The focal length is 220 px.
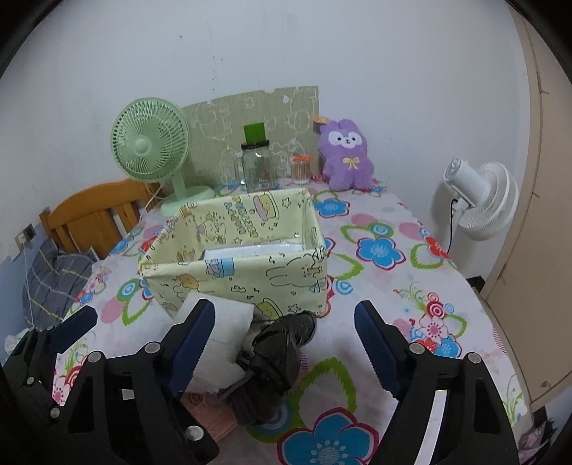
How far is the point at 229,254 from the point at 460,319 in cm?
34.7

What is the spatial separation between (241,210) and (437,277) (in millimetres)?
308

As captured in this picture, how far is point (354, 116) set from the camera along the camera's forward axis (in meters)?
0.55

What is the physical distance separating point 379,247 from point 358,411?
0.25 m

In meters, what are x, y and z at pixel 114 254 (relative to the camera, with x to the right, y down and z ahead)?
(-0.407, 0.021, 0.413)

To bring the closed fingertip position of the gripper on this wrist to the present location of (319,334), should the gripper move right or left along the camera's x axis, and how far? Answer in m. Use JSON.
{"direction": "right", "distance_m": 0.037}

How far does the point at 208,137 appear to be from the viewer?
59.0cm

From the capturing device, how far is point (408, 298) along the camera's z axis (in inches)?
9.53

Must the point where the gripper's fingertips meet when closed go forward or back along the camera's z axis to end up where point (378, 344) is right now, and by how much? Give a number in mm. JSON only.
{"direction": "back", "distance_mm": 46}

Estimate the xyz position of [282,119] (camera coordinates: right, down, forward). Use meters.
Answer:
(-0.006, -0.363, 0.564)

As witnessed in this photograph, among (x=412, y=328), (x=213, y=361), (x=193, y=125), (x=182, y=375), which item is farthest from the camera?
(x=193, y=125)

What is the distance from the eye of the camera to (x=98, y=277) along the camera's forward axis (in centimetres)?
33.6

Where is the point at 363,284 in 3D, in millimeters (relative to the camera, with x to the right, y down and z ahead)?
(104, 52, 274)

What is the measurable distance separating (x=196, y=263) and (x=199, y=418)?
0.15 meters

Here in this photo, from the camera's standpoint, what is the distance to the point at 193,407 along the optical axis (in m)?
0.16

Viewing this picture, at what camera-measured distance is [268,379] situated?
0.14m

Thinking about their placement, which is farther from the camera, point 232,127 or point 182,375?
point 232,127

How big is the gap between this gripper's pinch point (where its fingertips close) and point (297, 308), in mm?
106

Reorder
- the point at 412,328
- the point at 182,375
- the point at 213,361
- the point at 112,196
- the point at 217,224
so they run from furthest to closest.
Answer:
the point at 112,196, the point at 217,224, the point at 412,328, the point at 213,361, the point at 182,375

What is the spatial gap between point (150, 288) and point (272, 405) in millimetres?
172

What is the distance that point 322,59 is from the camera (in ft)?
1.48

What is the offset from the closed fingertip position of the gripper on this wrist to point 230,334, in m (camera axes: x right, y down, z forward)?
(-0.043, 0.033, 0.030)

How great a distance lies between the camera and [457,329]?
0.19 metres

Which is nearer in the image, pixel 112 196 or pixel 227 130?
pixel 227 130

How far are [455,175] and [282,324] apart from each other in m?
0.65

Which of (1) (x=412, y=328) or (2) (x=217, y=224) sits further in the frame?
(2) (x=217, y=224)

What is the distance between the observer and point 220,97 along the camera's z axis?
1.699 feet
